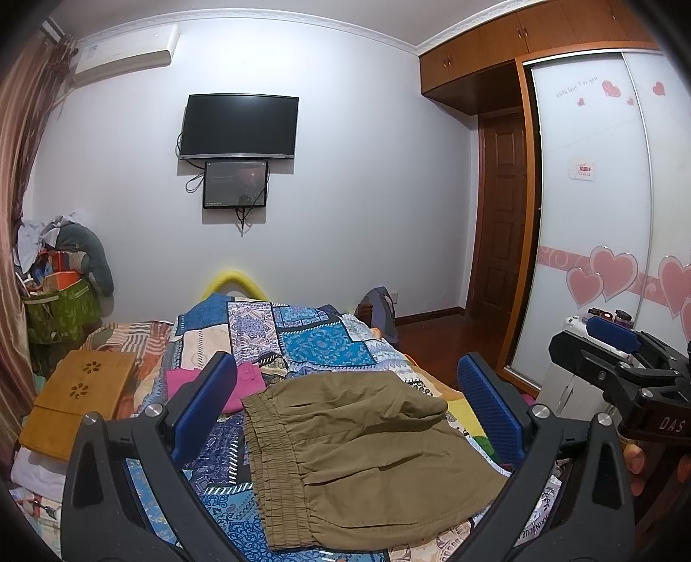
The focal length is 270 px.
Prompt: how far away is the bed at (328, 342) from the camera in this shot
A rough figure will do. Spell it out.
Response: Eight hundred sixteen millimetres

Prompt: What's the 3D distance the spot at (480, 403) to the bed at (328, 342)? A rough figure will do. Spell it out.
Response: Seven hundred fifty millimetres

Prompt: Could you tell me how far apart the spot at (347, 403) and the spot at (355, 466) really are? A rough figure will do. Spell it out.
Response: One hundred eighty-one millimetres

